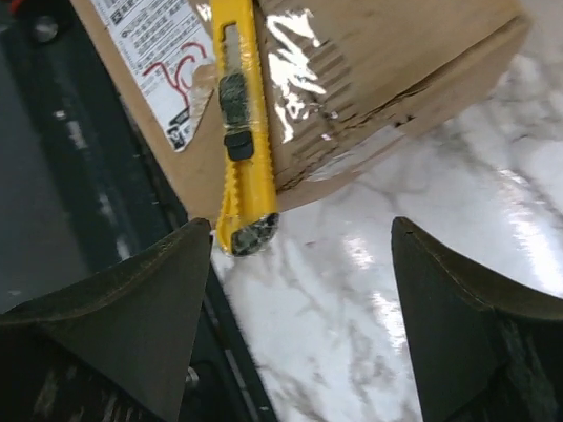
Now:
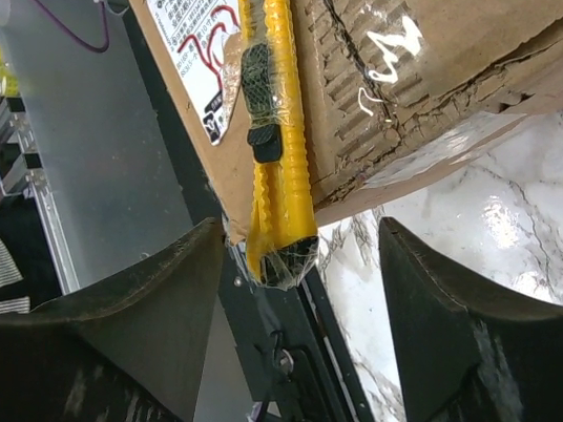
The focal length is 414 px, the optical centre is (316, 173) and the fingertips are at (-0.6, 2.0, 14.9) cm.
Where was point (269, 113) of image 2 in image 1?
[243, 124]
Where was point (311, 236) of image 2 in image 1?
[274, 213]
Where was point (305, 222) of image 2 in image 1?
[270, 202]
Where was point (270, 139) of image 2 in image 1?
[245, 142]
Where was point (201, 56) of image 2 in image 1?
[168, 79]
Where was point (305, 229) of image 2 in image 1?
[270, 208]
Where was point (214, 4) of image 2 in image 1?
[185, 41]
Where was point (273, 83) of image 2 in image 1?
[248, 102]
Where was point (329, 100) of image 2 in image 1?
[286, 115]
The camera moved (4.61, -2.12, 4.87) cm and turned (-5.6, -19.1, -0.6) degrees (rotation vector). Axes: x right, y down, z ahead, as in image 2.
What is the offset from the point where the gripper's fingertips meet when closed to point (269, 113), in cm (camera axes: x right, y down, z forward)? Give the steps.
In image 1: (243, 124)
Lens distortion: small
Without the rotation = (243, 124) rotated by (5.6, 19.1, 0.6) degrees = (383, 82)
Shift in x = 383 - 269 = 114 px
Pixels from centre = 383 - 316 = 67 px
Depth = (focal length * move right - pixels from centre * move ahead) / shift = (414 * 4.61 - 67 * 4.87) / 114 = (1908.54 - 326.29) / 114 = 1582.25 / 114 = 13.9 cm
Right of the camera = (x - centre x) * depth / focal length = (269 - 316) * 13.9 / 414 = -1.6 cm
Down from the camera = (y - centre y) * depth / focal length = (113 - 173) * 13.9 / 414 = -2.0 cm
Offset = (right, down, depth) - fingertips = (-1.6, -2.0, 13.9) - (-0.6, 2.0, 14.9) = (-1.0, -4.0, -1.0) cm
If I closed now, would that point be between the fingertips? no
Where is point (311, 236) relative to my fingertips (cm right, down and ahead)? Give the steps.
In image 1: (274, 213)
Lens distortion: small
Without the rotation = (274, 213) rotated by (5.6, 19.1, 0.6) degrees = (414, 173)
Shift in x = 414 - 311 = 103 px
Pixels from centre = 414 - 316 = 98 px
Depth = (focal length * move right - pixels from centre * move ahead) / shift = (414 * 4.61 - 98 * 4.87) / 103 = (1908.54 - 477.26) / 103 = 1431.28 / 103 = 13.9 cm
Right of the camera = (x - centre x) * depth / focal length = (311 - 316) * 13.9 / 414 = -0.2 cm
Down from the camera = (y - centre y) * depth / focal length = (236 - 173) * 13.9 / 414 = 2.1 cm
Offset = (right, down, depth) - fingertips = (-0.2, 2.1, 13.9) - (-0.6, 2.0, 14.9) = (0.4, 0.1, -1.0) cm
If I closed now, would that point be between the fingertips? yes
